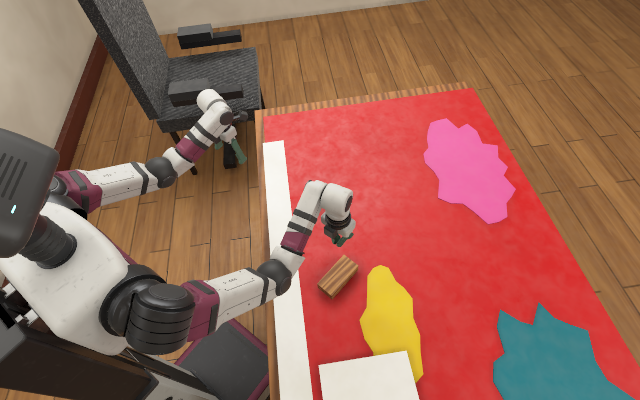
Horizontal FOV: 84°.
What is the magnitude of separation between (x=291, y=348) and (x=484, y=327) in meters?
0.565

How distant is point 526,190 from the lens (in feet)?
4.273

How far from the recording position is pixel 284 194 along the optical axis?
1352mm

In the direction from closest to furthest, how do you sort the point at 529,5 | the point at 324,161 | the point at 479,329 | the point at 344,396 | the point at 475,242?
the point at 344,396 → the point at 479,329 → the point at 475,242 → the point at 324,161 → the point at 529,5

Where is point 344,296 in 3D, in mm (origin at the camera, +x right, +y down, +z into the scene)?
(76, 301, 1118)

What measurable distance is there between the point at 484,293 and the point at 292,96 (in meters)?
2.191

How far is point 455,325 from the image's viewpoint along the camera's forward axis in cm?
105.1

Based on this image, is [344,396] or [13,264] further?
[344,396]

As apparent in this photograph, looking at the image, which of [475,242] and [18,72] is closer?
[475,242]

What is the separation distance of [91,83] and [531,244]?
3344mm

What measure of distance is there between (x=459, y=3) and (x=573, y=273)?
3237 mm

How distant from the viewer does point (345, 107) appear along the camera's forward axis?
1603mm

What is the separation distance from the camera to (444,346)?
1.021 meters

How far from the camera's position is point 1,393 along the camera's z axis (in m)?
1.735

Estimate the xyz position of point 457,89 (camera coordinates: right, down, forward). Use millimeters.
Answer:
(635, -510, 1656)

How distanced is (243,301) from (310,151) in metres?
0.850

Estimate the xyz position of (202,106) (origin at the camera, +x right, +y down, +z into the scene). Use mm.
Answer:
(-332, -264, 1013)

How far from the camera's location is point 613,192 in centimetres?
218.4

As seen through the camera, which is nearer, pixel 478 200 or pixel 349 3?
pixel 478 200

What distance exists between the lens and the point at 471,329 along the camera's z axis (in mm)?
1043

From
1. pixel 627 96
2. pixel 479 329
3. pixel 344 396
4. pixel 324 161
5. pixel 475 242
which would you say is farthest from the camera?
pixel 627 96

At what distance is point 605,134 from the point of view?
96.35 inches

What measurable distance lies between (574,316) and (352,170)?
2.766ft
